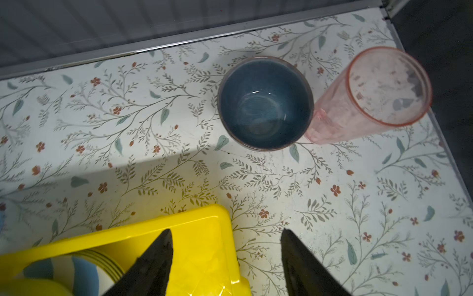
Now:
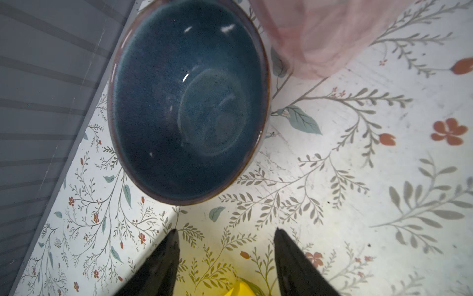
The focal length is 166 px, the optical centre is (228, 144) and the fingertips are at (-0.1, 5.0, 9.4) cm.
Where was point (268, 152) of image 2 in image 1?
[272, 154]
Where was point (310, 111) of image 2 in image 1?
[299, 150]
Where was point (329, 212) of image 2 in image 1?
[282, 196]
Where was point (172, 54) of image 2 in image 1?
[264, 79]
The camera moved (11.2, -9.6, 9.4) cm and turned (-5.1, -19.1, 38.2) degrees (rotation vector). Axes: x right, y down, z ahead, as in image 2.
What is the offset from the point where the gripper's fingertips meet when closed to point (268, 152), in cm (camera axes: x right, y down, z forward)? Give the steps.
Same point in image 1: (272, 154)
Lens distortion: small
Corrected for the turn = (272, 154) rotated by (5.1, 19.1, -38.2) degrees = (327, 86)
Shift in y = 86 - 152 = -66 px
Pixels from centre = 86 - 144 = -58 px
Depth = (focal length * move down - pixels from centre * move ahead) / shift = (166 * (-9.6) - (-58) * 9.4) / (-66) = (-1593.6 - (-545.2)) / (-66) = -1048.4 / (-66) = 15.9 cm
Right of the camera = (x - centre x) * depth / focal length = (268 - 228) * 15.9 / 166 = 3.8 cm
Down from the camera = (y - centre y) * depth / focal length = (152 - 144) * 15.9 / 166 = 0.8 cm
From the fingertips = (right, down, depth) - fingertips = (3.8, 0.8, 15.9) - (-0.1, 5.0, 9.4) = (3.9, -4.2, 6.5) cm
Between the fingers? no
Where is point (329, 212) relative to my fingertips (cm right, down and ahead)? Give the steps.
Same point in image 1: (282, 196)
Lens distortion: small
Corrected for the turn = (282, 196) rotated by (5.1, 19.1, -38.2) degrees = (370, 117)
Shift in y = 117 - 212 = -95 px
Pixels from centre = 117 - 144 = -27 px
Depth = (focal length * move down - pixels from centre * move ahead) / shift = (166 * (-9.6) - (-27) * 9.4) / (-95) = (-1593.6 - (-253.8)) / (-95) = -1339.8 / (-95) = 14.1 cm
Right of the camera: about 8.6 cm
Down from the camera: about 5.5 cm
From the fingertips = (right, down, depth) - fingertips = (8.6, 5.5, 14.1) - (-0.1, 5.0, 9.4) = (8.7, 0.5, 4.7) cm
Between the fingers? no
